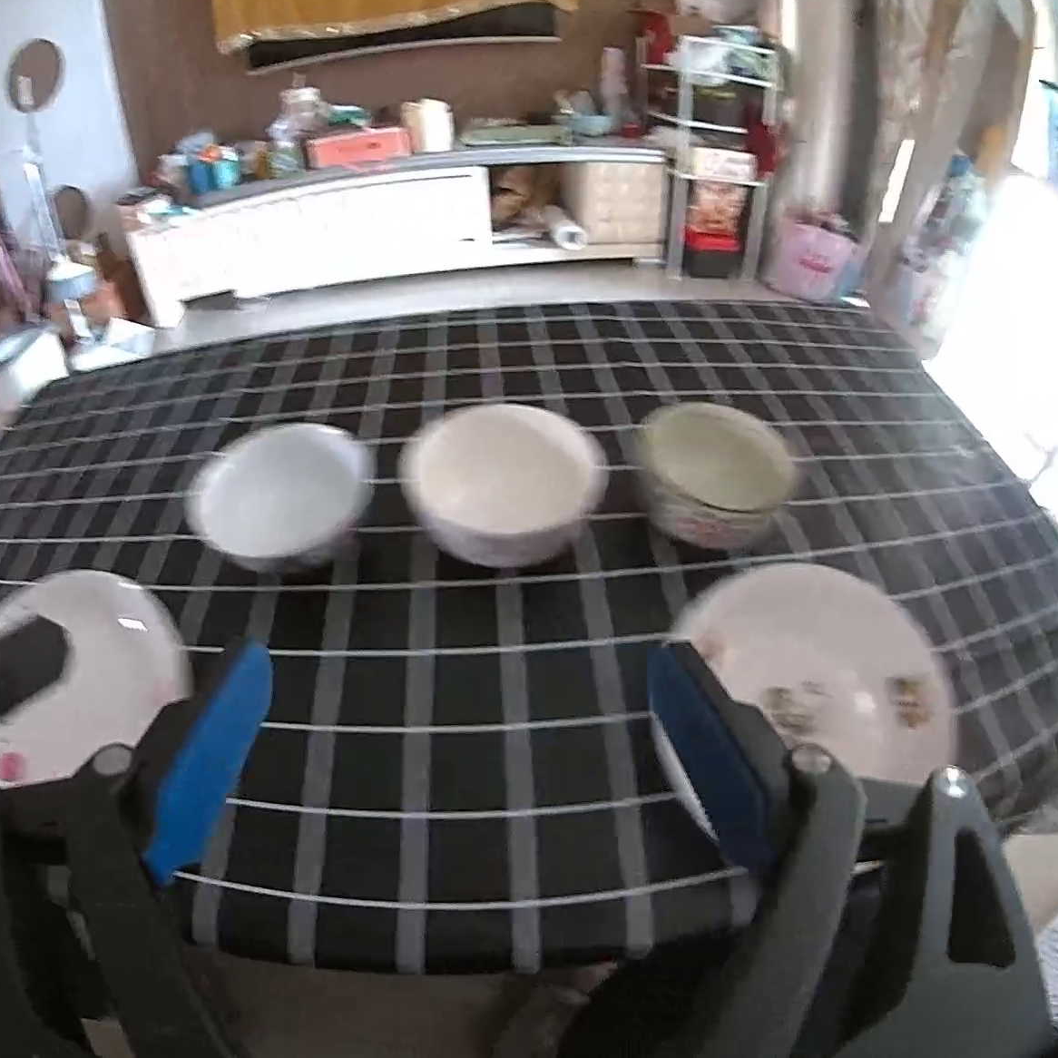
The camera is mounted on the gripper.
In this shot, the vertical image direction of the white plate @ column 128, row 666 with respect to the cream bowl @ column 501, row 482 is down.
The side of the image the white plate @ column 128, row 666 must move toward to reach the cream bowl @ column 501, row 482 is the right.
